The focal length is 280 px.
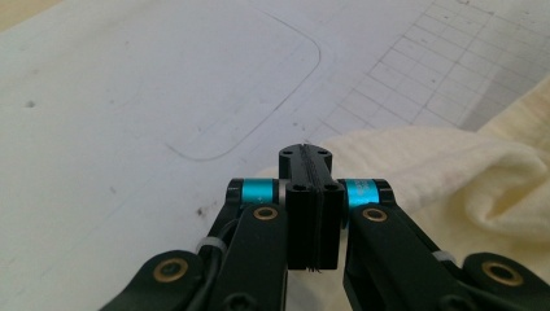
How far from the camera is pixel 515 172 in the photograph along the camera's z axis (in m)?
0.146

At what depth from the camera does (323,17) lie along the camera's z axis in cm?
25.0

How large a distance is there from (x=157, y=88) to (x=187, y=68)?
29 mm

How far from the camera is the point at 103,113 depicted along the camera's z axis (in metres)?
0.200

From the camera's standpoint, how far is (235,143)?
7.42 inches

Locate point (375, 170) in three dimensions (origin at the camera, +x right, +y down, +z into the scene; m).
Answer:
(0.059, 0.009, 0.166)

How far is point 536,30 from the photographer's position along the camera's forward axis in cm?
24.3

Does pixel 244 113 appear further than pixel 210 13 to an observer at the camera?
No

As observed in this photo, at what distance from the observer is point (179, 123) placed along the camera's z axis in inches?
7.71

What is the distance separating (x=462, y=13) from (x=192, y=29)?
24.2 centimetres

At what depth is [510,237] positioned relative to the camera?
14.5cm

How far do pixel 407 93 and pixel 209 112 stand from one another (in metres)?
0.147

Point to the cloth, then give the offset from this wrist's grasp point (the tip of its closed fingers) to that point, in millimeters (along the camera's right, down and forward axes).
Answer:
[455,175], offset (83, 3, 29)

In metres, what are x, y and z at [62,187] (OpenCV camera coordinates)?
(-0.132, 0.020, 0.173)

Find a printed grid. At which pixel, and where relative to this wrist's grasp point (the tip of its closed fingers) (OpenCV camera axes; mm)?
[455,66], offset (134, -78, 109)

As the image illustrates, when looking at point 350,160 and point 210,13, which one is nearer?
point 350,160

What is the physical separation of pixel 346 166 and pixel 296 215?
9.6 cm

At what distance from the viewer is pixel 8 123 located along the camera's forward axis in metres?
0.195

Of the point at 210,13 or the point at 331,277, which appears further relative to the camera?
the point at 210,13
